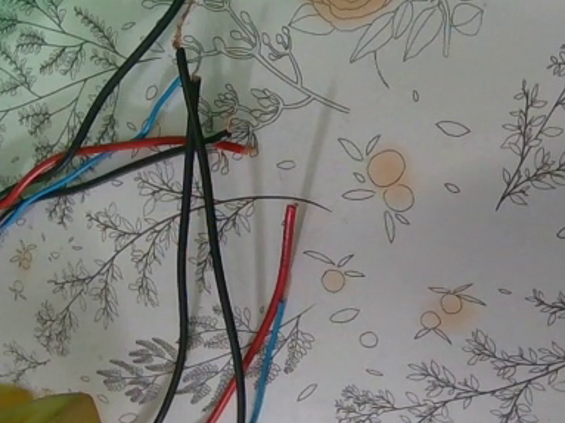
**Question:** Can you tell how far the spot at x=362, y=317 is from the camera? (Unit: centimetres)
**Answer:** 19.0 cm

**Question:** Can you tell how far the spot at x=25, y=323 is from the camera? (Unit: centimetres)
**Answer:** 27.7 cm

**Question:** Can you tell how far the spot at x=58, y=401 is from the camera? (Unit: centimetres)
**Answer:** 9.0 cm

**Question:** Can you tell how far the spot at x=126, y=313 is from the camera? (Unit: centimetres)
**Answer:** 24.4 cm

**Question:** Can you tell how far the spot at x=478, y=19 is from the camera? (Unit: centimetres)
**Answer:** 15.6 cm

**Question:** Can you tell how far the spot at x=2, y=258 is from the camera? (Unit: centimetres)
**Answer:** 27.8 cm

**Question:** Need depth of the spot at x=202, y=338 from the camera. (Unit: centimetres)
**Answer:** 22.5 cm

